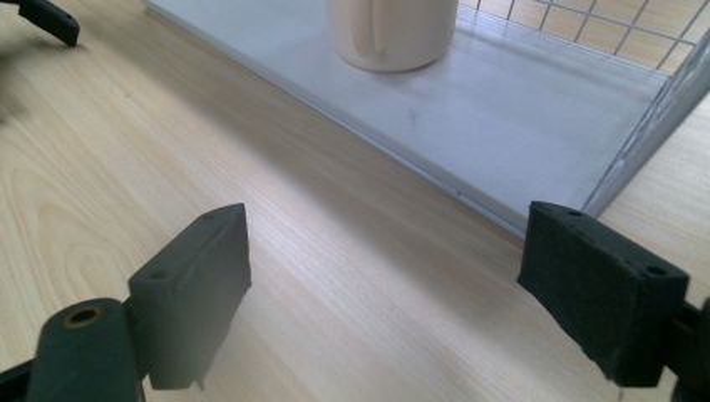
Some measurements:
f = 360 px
What's the distance from my viewpoint to the point at (277, 354)? Answer in metres. Number only.
Answer: 0.147
If I'm looking through this camera, how far away is the point at (46, 223)? Answer in metres. Number only.
Answer: 0.192
Estimate the distance between the camera and the point at (488, 298). Answer in metres. Number only.
Answer: 0.157
What's the as-the-crow-flies distance from the point at (700, 196) to the point at (243, 42)? Answer in metres. Number only.
Answer: 0.292
Tell which is farther away: the point at (243, 42) or the point at (399, 180).
Answer: point at (243, 42)
Looking at this photo, what's the depth of the point at (442, 243)? Answer in metres. Number only.
Answer: 0.174
